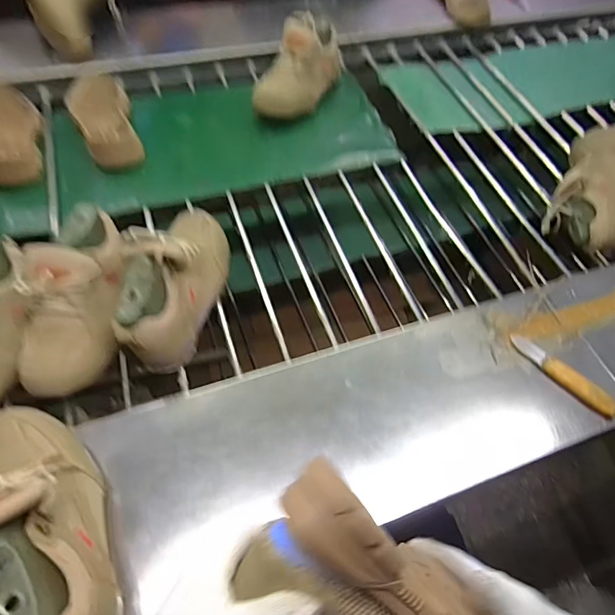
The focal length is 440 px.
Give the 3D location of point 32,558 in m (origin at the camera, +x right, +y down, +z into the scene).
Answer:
(-0.216, 0.205, 0.354)

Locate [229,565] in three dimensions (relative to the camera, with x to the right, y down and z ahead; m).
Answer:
(-0.058, 0.195, 0.306)

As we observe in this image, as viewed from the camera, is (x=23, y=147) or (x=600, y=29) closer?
(x=23, y=147)

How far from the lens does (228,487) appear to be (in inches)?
18.71

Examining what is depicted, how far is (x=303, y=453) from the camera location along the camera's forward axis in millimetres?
491

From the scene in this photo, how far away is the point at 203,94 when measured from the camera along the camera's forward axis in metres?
1.07

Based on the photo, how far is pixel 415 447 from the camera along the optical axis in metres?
0.49

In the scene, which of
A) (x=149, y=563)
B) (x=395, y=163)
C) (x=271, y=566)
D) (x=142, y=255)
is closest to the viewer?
(x=271, y=566)

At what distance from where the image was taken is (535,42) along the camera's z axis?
3.924ft

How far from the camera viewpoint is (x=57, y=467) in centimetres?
44.4

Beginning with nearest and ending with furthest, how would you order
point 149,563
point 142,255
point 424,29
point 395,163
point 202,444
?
point 149,563
point 202,444
point 142,255
point 395,163
point 424,29

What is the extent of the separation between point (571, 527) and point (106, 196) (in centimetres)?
133.1

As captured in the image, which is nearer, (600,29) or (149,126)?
(149,126)

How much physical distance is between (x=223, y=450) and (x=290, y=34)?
832mm

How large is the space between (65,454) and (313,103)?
802 millimetres

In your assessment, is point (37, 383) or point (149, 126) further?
point (149, 126)

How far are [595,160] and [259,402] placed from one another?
69.1cm

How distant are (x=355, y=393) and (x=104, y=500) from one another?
299 mm

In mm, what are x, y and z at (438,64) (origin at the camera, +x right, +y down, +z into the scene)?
(328, -559, 1132)

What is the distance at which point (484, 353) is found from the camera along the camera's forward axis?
1.851 feet

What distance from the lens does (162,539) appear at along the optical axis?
44.5 cm

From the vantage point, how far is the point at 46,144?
94.6 cm

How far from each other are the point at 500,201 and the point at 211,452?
0.70 meters
